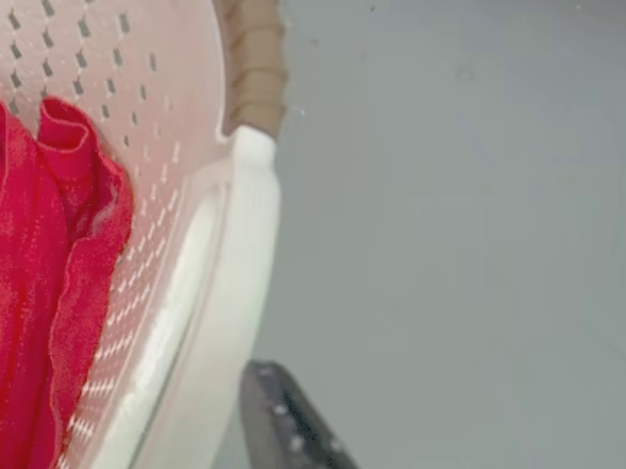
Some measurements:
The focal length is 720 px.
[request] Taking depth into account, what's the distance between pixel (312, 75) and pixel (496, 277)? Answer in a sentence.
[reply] The 3D distance between pixel (312, 75) and pixel (496, 277) comes to 121 mm.
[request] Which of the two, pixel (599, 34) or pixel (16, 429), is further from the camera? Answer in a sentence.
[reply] Comparing pixel (599, 34) with pixel (16, 429), the object at greater depth is pixel (599, 34).
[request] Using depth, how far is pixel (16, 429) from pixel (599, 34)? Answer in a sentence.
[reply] From pixel (16, 429) to pixel (599, 34) it is 331 mm.
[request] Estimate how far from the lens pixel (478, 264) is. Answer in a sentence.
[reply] Relative to the camera, pixel (478, 264) sits at a depth of 352 mm.
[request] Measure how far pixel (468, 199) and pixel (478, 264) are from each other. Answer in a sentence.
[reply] The real-world distance between pixel (468, 199) and pixel (478, 264) is approximately 30 mm.
